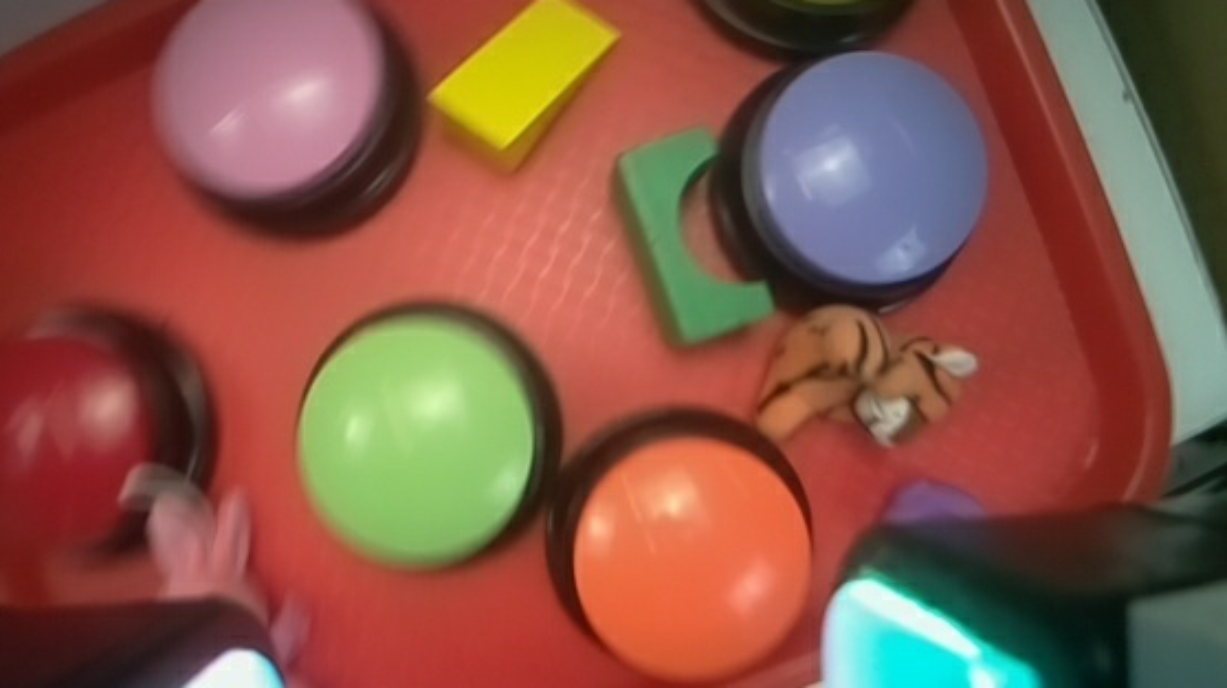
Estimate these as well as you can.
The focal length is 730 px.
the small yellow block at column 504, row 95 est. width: 1.3 inches
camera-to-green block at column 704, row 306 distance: 8.6 inches
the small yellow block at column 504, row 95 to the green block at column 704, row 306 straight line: 3.6 inches
